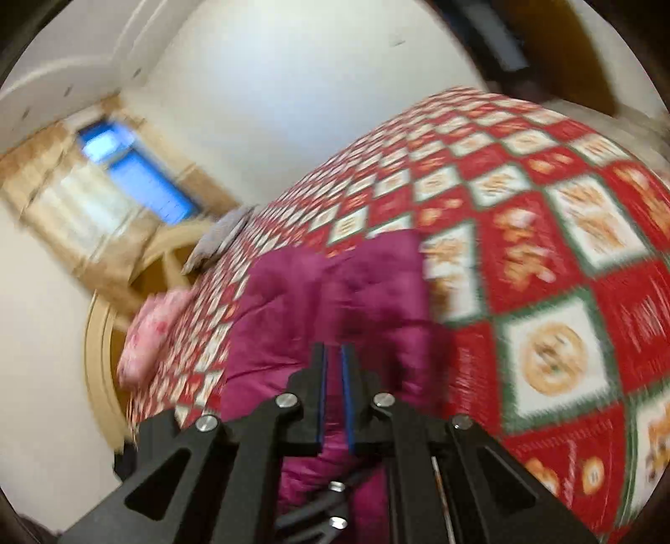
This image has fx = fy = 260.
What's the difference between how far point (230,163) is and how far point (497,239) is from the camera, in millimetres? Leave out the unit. 1986
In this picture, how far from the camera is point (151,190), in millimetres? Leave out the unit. 1791
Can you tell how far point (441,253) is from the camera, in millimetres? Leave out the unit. 286
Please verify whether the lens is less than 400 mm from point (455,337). Yes
